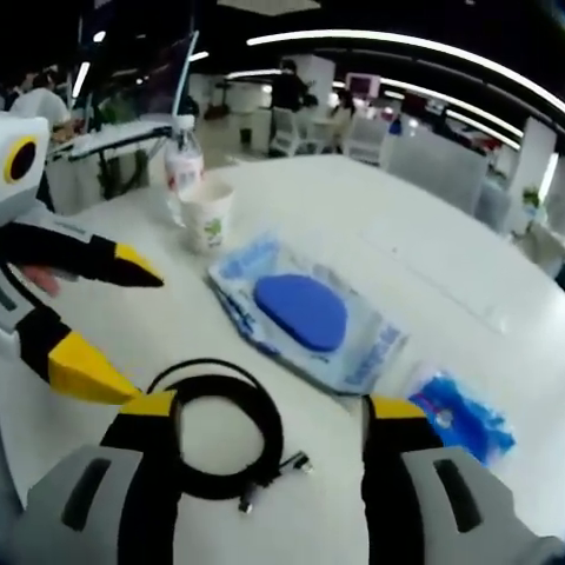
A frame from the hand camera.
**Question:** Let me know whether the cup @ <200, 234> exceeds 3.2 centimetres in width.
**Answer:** Yes.

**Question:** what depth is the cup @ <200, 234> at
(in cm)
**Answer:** 30.2 centimetres.

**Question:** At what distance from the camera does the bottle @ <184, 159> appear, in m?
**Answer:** 0.311 metres.

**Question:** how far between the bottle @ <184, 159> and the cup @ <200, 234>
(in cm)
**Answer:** 12.3 centimetres.

